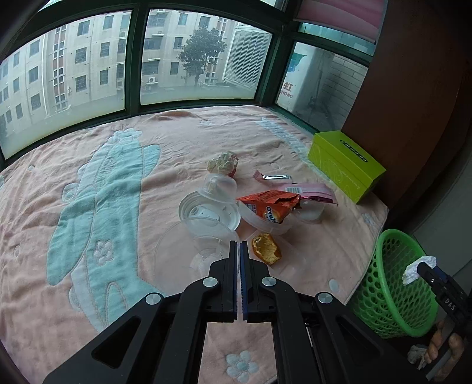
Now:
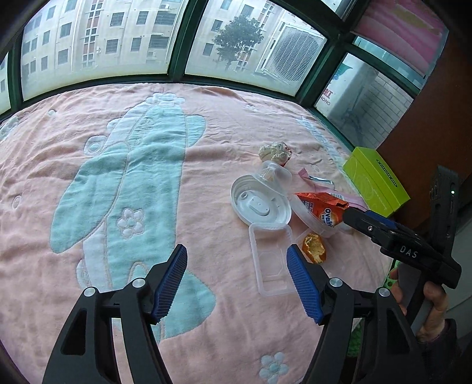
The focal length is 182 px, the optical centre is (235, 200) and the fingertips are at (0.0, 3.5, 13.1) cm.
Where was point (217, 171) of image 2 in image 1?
[170, 194]
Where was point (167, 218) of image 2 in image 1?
[130, 243]
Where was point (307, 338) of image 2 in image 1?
[271, 336]
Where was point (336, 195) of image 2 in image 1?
[291, 189]
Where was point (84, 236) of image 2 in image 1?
[71, 268]
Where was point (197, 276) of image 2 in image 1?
[157, 287]
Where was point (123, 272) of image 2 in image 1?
[102, 292]
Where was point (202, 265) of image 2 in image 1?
[161, 278]
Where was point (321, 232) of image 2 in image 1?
[270, 231]
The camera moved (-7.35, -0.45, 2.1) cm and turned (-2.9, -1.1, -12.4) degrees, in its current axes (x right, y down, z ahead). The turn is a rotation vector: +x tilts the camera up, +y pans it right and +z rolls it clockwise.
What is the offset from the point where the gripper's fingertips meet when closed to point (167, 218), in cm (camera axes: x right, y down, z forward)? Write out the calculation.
In image 1: (130, 243)
Lens distortion: too large to triangulate
Estimated depth ~ 20.9 cm
Right of the camera ~ -8.2 cm
Down from the camera ~ 2.1 cm
Offset = (right, down, depth) - fingertips = (-8.2, 2.1, 20.9) - (0.0, 3.5, 13.1) = (-8.2, -1.4, 7.8) cm
Between the fingers? no
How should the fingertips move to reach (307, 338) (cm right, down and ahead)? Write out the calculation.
In image 1: (271, 336)
Lens distortion: too large to triangulate
Estimated depth ~ 16.4 cm
Right of the camera ~ 8.9 cm
Down from the camera ~ 16.9 cm
Offset = (right, down, depth) - fingertips = (8.9, 16.9, 16.4) - (0.0, 3.5, 13.1) = (8.9, 13.4, 3.3) cm
Between the fingers? no
